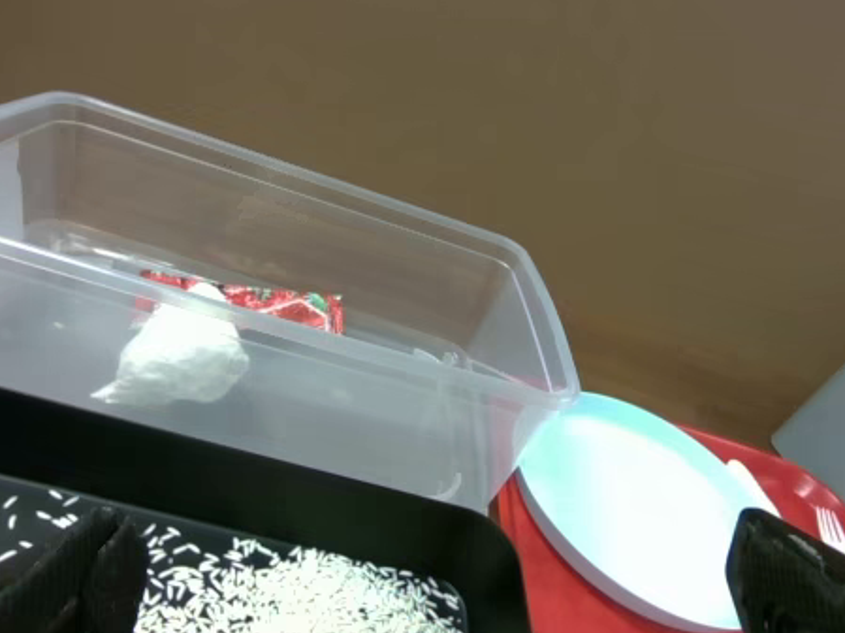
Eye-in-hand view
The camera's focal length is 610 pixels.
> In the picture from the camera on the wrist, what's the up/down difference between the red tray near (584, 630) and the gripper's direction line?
down: 19.6 cm
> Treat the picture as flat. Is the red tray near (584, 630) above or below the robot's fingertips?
below
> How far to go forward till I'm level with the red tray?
13.3 cm
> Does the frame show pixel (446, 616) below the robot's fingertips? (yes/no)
yes
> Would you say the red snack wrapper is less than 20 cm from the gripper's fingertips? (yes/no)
no
